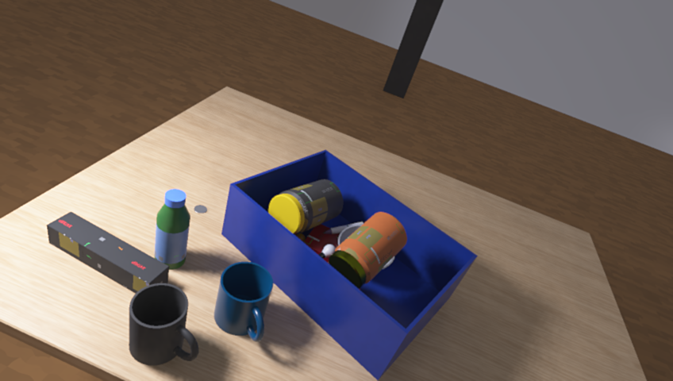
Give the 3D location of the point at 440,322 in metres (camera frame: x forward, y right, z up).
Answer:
(0.773, 0.190, -0.242)

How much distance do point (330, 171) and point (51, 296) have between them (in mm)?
542

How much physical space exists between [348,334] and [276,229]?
0.656 ft

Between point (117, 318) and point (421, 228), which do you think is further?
point (421, 228)

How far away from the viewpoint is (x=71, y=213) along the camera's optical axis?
2.224 feet

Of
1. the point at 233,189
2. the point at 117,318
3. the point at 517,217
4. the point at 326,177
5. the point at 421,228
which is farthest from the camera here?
the point at 517,217

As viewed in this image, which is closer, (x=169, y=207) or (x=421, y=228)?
(x=169, y=207)

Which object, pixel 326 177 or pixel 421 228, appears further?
pixel 326 177

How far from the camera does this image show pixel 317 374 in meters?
0.623

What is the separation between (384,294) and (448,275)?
0.132 meters

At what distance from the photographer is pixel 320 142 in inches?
46.73

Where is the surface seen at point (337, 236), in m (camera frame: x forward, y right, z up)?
(0.836, 0.002, -0.091)

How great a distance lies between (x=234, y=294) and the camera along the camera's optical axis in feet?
2.253

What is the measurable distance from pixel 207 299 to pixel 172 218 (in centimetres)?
14.2

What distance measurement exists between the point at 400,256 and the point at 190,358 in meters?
0.462

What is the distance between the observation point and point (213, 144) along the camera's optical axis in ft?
3.374

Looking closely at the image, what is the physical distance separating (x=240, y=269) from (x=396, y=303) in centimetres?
29.8

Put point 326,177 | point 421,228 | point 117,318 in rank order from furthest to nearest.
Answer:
point 326,177 > point 421,228 > point 117,318

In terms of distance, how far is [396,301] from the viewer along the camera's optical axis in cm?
78.1

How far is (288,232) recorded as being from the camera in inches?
26.43

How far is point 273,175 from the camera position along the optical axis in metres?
0.807

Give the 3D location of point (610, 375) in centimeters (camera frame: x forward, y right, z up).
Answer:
(79.1, 51.4, -34.6)

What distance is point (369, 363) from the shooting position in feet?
2.108
